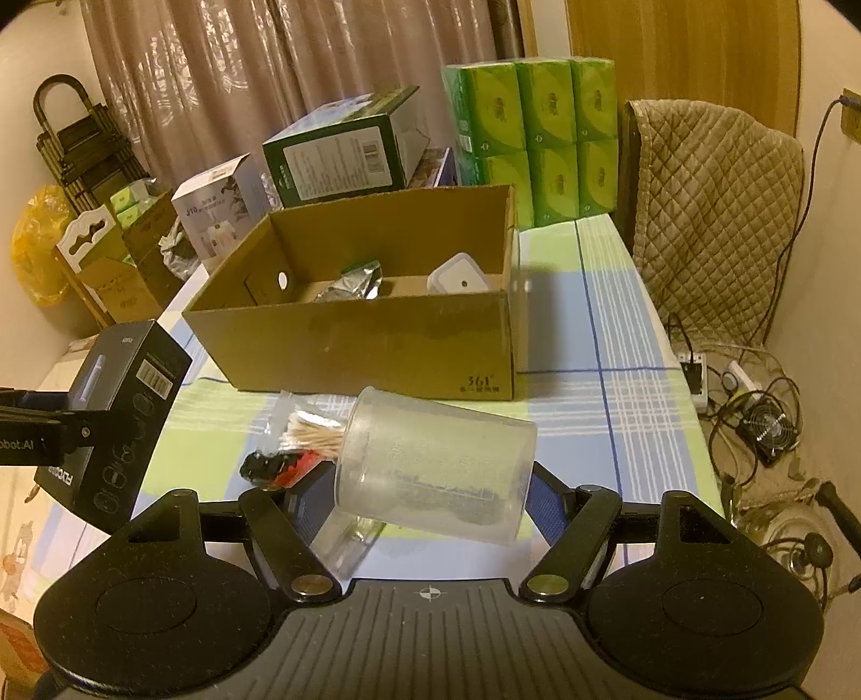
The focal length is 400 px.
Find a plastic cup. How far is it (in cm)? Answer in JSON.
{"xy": [423, 465], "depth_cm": 12.8}
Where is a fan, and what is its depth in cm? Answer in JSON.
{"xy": [767, 428], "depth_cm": 56.0}
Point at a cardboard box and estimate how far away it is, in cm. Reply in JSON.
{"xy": [410, 341], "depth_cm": 33.8}
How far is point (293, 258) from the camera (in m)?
0.551
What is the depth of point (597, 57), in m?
0.423
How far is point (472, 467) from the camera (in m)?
0.126
